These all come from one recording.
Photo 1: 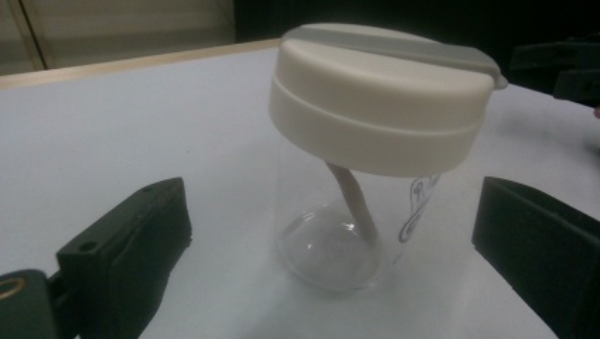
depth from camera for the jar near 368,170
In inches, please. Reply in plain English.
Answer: Along the camera's viewing axis, the jar near 368,170 is 3.9 inches out.
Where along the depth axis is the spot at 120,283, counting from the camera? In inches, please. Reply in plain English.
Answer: The camera is separated from the spot at 120,283 by 2.4 inches.
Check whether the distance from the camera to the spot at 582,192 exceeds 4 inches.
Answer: yep
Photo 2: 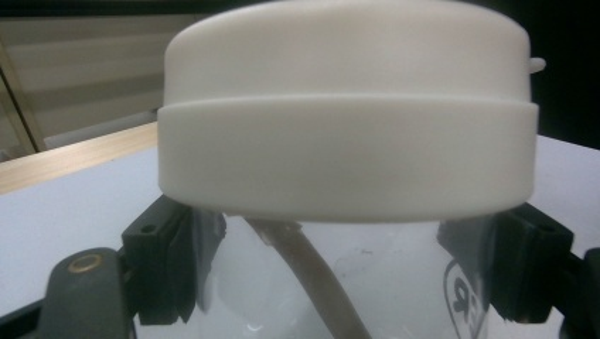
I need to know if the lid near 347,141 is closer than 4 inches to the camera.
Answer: yep
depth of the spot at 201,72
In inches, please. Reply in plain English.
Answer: Relative to the camera, the spot at 201,72 sits at a depth of 2.5 inches.
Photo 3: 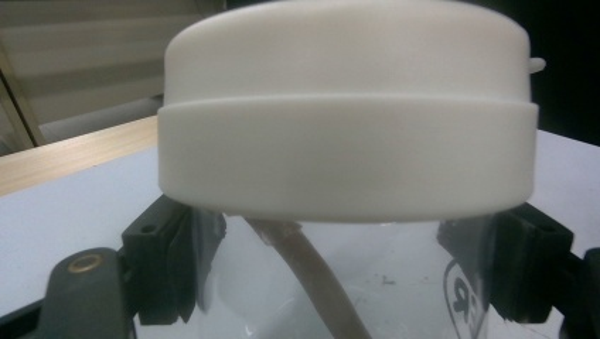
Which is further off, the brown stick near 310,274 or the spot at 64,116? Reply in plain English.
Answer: Of the pair the brown stick near 310,274 and the spot at 64,116, the one farther out is the spot at 64,116.
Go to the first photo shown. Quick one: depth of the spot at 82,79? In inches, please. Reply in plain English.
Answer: The distance between the lens and the spot at 82,79 is 13.2 inches.
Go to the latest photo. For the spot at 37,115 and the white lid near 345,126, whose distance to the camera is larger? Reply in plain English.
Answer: Checking the spot at 37,115 against the white lid near 345,126, the farther from the camera turns out to be the spot at 37,115.
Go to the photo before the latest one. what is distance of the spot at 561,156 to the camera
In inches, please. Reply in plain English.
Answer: The photo places the spot at 561,156 at a depth of 14.1 inches.
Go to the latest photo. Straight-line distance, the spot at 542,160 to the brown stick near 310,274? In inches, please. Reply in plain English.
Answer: The spot at 542,160 and the brown stick near 310,274 are 14.5 inches apart.
